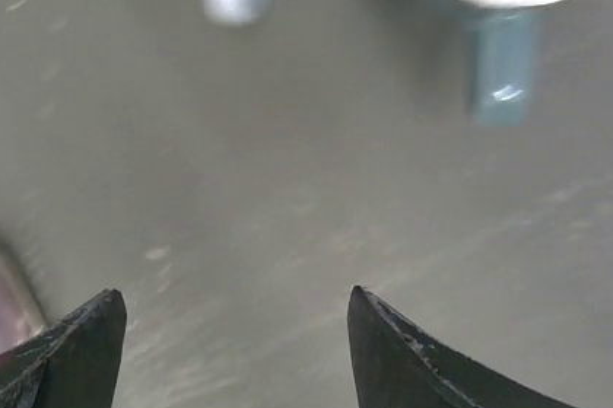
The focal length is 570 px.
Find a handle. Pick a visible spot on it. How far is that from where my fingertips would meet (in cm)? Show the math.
Where the fingertips would meet: pixel (236, 302), depth ~ 14.9 cm
Handle: pixel (502, 31), depth ~ 26.7 cm
Ahead = object depth - fingertip depth = 26.7 - 14.9 = 11.8 cm
Right of the fingertips ~ 12.2 cm
Down from the fingertips ~ -11.2 cm
Straight-line distance = sqrt(ahead**2 + right**2 + down**2) = sqrt(11.8**2 + 12.2**2 + (-11.2)**2) = 20.3 cm
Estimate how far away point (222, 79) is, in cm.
30.9
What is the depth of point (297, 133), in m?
0.30
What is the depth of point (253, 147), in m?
0.31
